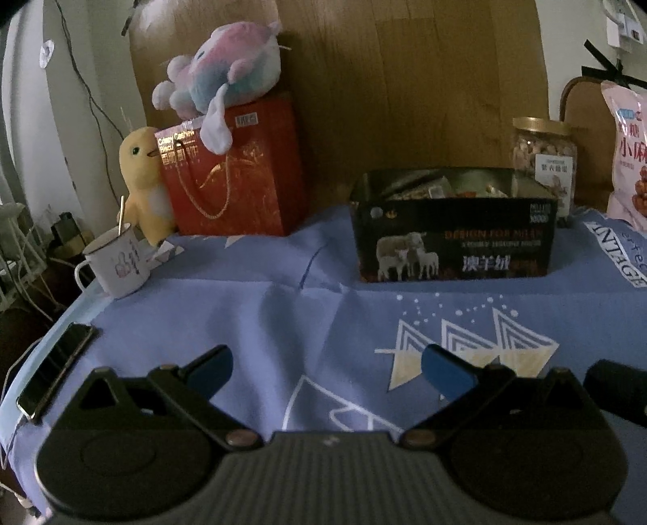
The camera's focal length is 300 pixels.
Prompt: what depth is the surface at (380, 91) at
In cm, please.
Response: ~39 centimetres

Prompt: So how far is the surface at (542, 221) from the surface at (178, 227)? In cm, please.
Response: ~53 centimetres

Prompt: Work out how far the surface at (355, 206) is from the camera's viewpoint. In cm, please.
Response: ~26 centimetres

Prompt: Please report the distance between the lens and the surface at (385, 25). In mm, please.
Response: ~323 millimetres

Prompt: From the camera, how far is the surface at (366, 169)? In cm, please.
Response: ~47 centimetres

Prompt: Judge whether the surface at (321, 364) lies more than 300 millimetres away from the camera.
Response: no

